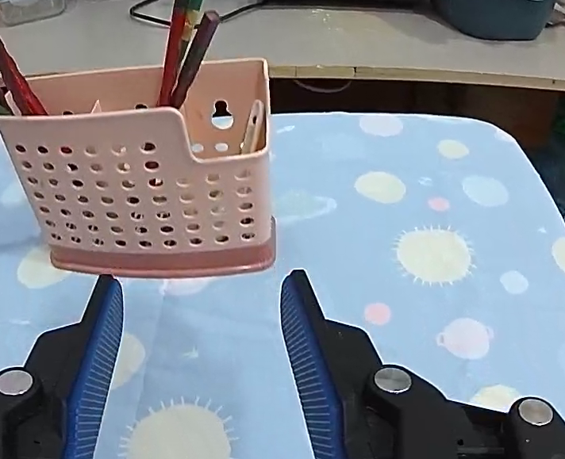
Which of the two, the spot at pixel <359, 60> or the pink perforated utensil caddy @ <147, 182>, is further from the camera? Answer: spot at pixel <359, 60>
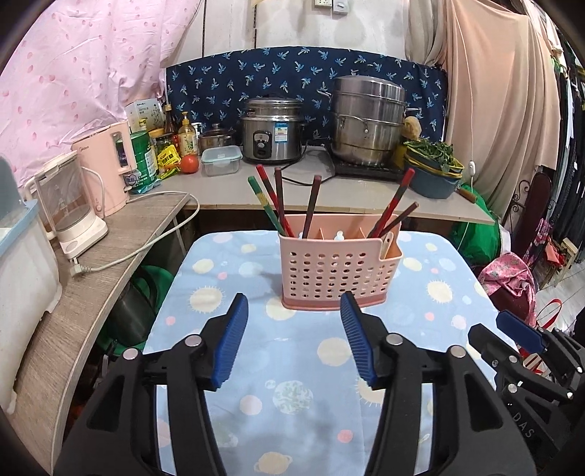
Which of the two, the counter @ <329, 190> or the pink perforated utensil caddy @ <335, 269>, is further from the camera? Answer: counter
